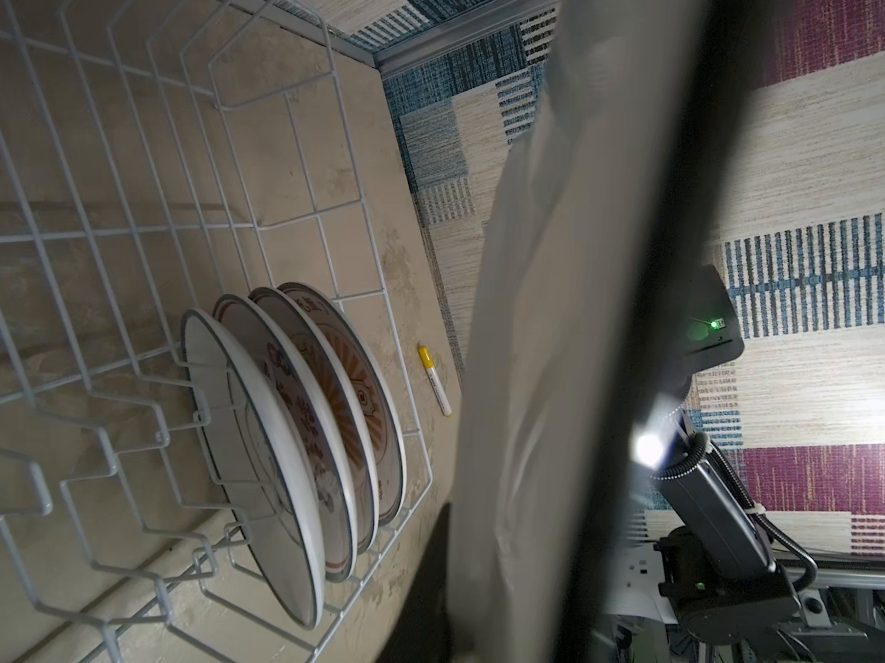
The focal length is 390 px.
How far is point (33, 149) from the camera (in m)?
0.25
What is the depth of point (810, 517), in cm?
72.0
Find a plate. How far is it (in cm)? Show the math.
Position in the image: (351, 349)
Endpoints: (312, 288), (402, 498)
Apparent span = √((402 - 312)² + (498 - 288)²) = 228 px
Physical span ≈ 15.3 cm
Distance from the camera = focal length × physical span / apparent span = 390 × 15.3 / 228 = 26.2 cm
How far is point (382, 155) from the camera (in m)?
0.64
